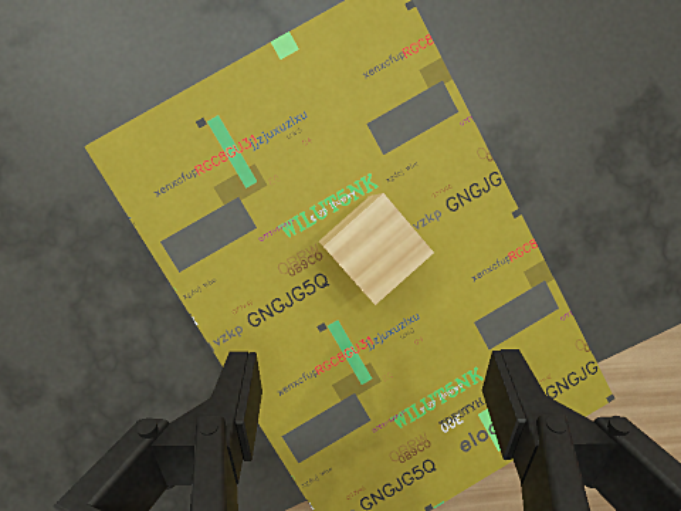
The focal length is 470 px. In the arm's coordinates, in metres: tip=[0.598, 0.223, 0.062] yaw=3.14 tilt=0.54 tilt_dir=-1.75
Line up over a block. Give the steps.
Block: pixel (376, 247)
Going straight down, the gripper lands at: (338, 307)
Error right in the picture ≈ 0.013 m
Error up in the picture ≈ 0.032 m
Picture right, in the arm's axes = (cos(yaw), sin(yaw)) = (cos(3.14), sin(3.14)) = (-1.000, 0.002)
Picture up, in the arm's axes = (-sin(yaw), cos(yaw)) = (-0.002, -1.000)
Move = error right · picture right + error up · picture up = 0.013 · (-1.000, 0.002) + 0.032 · (-0.002, -1.000) = (-0.013, -0.032) m
Goal = tip + move = (0.598, 0.223) + (-0.013, -0.032) = (0.585, 0.191) m
Length of the move = √((-0.013)² + (-0.032)²) = 0.035 m
Lined up to begin with (within 0.02 m)? 0.035 ≥ 0.02, so no
